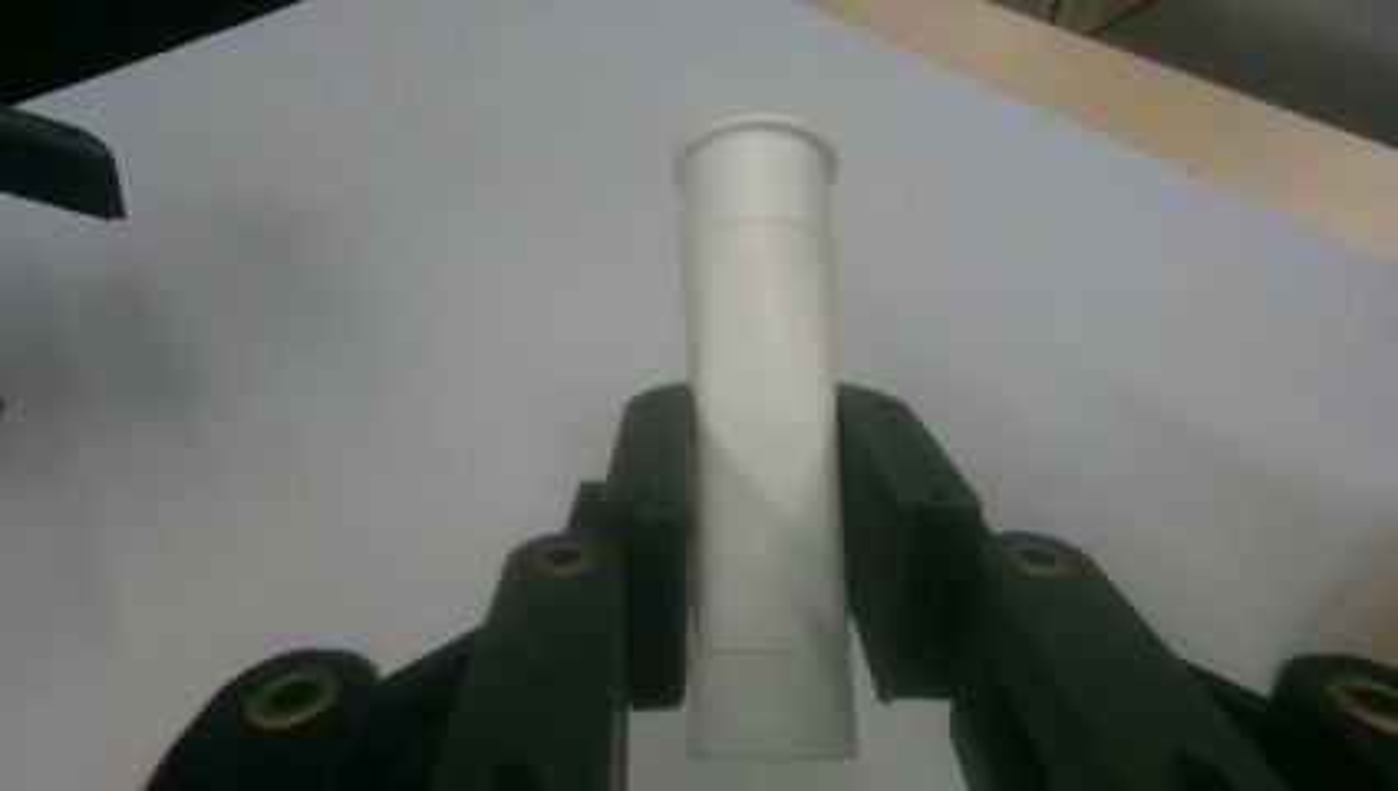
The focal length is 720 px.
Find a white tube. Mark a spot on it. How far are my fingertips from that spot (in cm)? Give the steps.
Where the fingertips would meet: at (755, 438), depth ≈ 11.2 cm
White tube: at (769, 693), depth ≈ 8.2 cm
Forward = object depth - fingertip depth = 8.2 - 11.2 = -3.0 cm
Right of the fingertips ≈ -0.1 cm
Down from the fingertips ≈ 2.8 cm
Straight-line distance = √(forward² + right² + down²) = √((-3.0)² + (-0.1)² + 2.8²) = 4.1 cm
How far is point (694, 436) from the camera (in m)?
0.099
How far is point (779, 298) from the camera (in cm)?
9.9
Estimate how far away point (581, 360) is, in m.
0.217
